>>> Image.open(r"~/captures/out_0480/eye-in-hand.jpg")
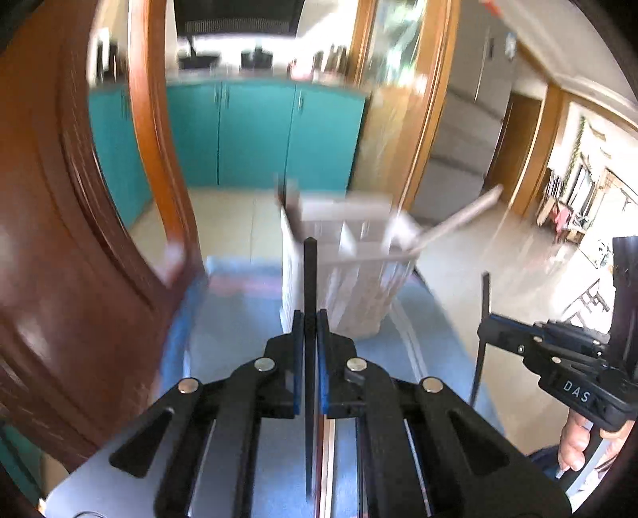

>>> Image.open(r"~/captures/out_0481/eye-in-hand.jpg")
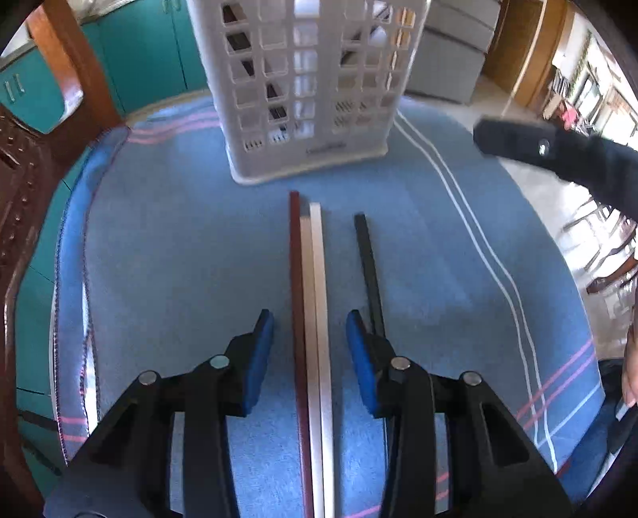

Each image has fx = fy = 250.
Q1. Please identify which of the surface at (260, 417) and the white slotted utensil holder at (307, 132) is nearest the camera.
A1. the surface at (260, 417)

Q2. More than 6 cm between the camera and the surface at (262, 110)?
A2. yes

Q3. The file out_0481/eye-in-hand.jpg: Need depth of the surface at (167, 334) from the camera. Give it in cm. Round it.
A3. 12 cm

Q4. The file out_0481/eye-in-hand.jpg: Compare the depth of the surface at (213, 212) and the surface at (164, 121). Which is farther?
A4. the surface at (164, 121)

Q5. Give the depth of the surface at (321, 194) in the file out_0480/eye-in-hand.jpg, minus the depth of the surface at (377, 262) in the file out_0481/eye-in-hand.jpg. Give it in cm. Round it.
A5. 145 cm

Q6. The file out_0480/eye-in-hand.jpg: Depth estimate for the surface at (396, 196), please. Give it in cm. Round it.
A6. 100 cm

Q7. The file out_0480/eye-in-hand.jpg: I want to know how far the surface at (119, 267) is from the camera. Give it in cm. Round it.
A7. 15 cm

